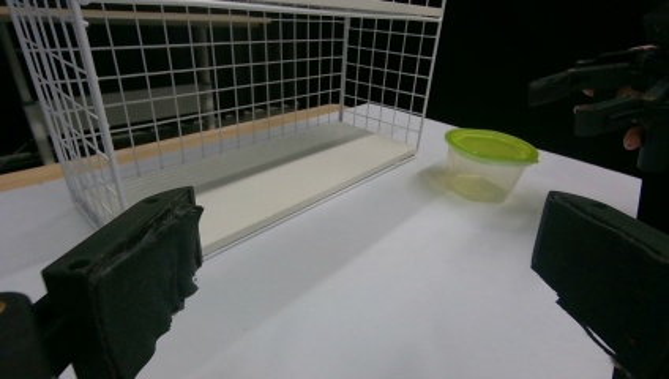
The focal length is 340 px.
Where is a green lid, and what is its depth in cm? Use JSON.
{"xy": [488, 146], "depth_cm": 41.7}
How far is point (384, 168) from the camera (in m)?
0.457
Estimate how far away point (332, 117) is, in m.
0.645
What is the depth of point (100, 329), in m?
0.056
